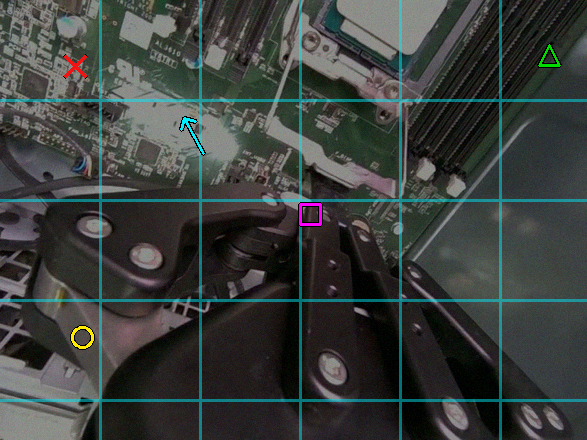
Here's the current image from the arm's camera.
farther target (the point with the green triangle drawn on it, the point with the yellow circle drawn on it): The point with the green triangle drawn on it
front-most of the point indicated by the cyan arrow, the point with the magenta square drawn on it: The point with the magenta square drawn on it
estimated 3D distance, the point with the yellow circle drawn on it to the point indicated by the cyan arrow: 5 in
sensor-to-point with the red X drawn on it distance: 7 in
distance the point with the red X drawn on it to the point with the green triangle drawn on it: 9 in
